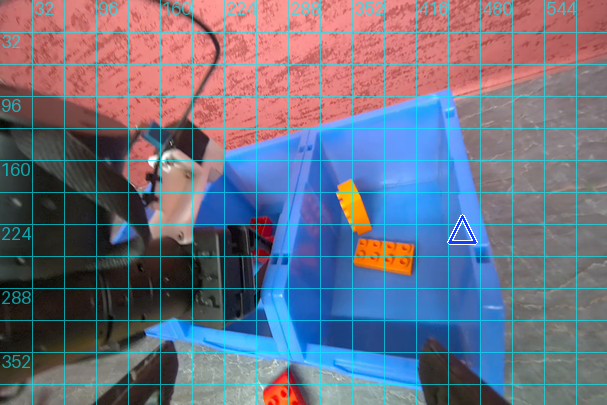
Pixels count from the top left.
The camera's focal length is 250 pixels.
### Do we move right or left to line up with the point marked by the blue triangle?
Right

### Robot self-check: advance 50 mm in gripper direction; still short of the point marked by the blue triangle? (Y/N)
Y

